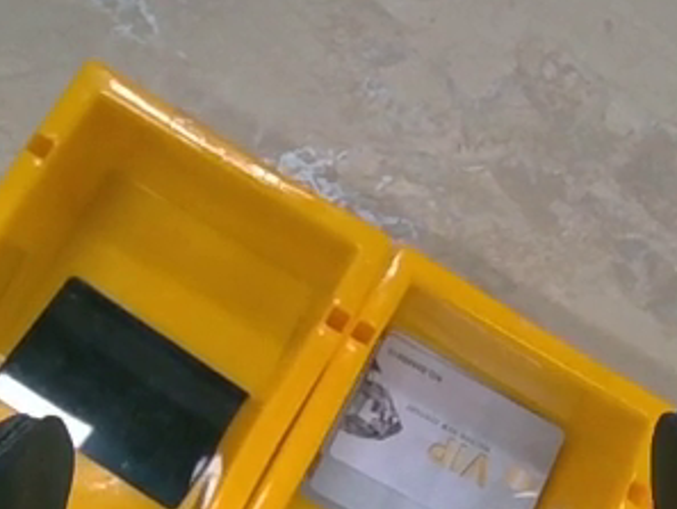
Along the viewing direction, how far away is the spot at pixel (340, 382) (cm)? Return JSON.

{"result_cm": 31.7}

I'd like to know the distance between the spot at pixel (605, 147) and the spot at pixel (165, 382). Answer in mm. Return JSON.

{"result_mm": 226}

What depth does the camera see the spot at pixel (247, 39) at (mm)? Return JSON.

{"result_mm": 429}

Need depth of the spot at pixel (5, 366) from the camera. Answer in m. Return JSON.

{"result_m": 0.376}

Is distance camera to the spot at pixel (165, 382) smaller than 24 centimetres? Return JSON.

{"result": false}

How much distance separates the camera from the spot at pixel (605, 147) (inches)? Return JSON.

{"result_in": 17.8}

